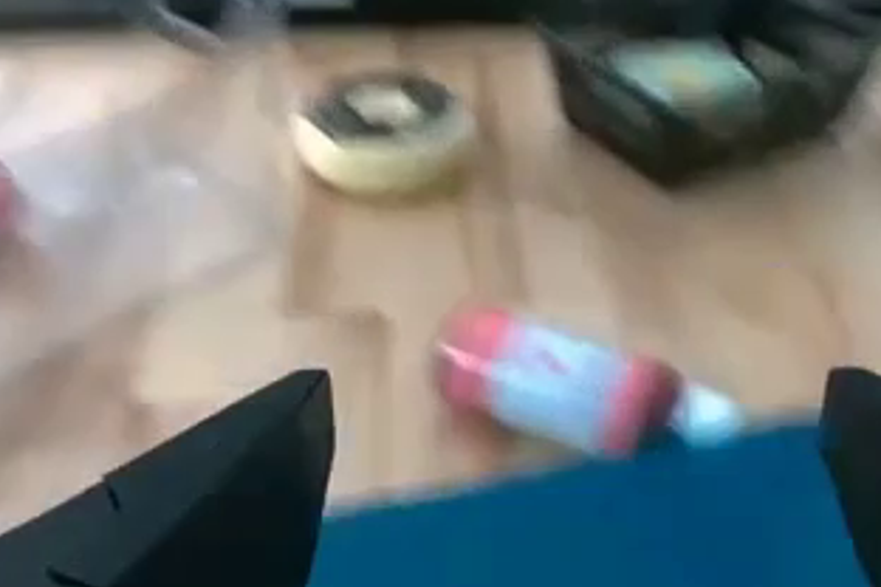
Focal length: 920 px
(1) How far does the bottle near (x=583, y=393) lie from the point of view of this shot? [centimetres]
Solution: The camera's distance to the bottle near (x=583, y=393) comes out to 28 centimetres.
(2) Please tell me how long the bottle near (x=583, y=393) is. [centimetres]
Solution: The object referred to as the bottle near (x=583, y=393) is roughly 8 centimetres long.
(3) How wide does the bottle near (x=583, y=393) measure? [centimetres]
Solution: The bottle near (x=583, y=393) measures 3 centimetres across.
